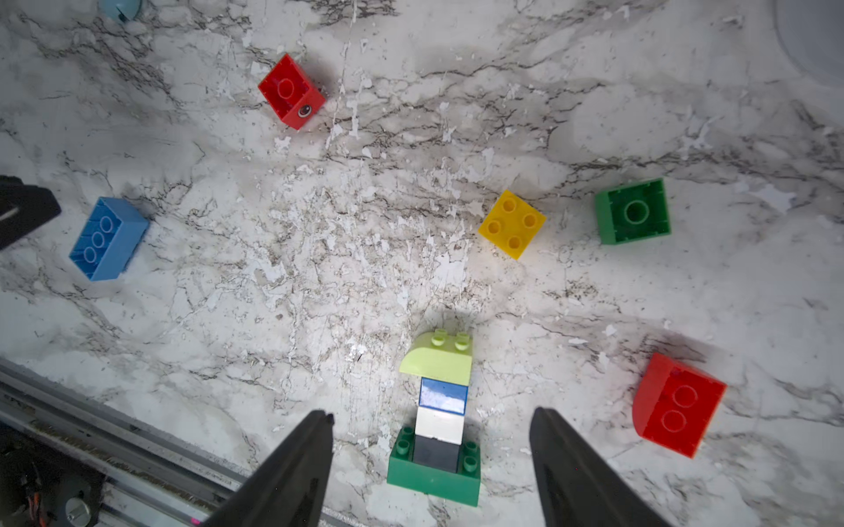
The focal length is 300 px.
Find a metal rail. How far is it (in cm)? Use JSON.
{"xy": [91, 433], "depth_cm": 30.4}
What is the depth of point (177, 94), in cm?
25.4
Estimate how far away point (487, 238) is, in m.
0.197
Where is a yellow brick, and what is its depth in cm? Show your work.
Position in the image: (512, 224)
Edge pixels: (491, 210), (532, 239)
Apparent span = √((532 − 491)² + (239 − 210)²) = 50 px
True span ≈ 3.2 cm
Distance from the camera = focal length × true span ÷ apparent span = 300 × 3.2 ÷ 50 = 19.2 cm
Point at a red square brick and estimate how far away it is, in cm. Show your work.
Position in the image: (291, 91)
Edge pixels: (272, 109), (308, 78)
Apparent span = √((308 − 272)² + (109 − 78)²) = 48 px
True span ≈ 3.4 cm
Distance from the camera = focal length × true span ÷ apparent span = 300 × 3.4 ÷ 48 = 21.2 cm
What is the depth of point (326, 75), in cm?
22.8
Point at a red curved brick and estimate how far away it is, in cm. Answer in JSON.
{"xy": [678, 403], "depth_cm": 17.5}
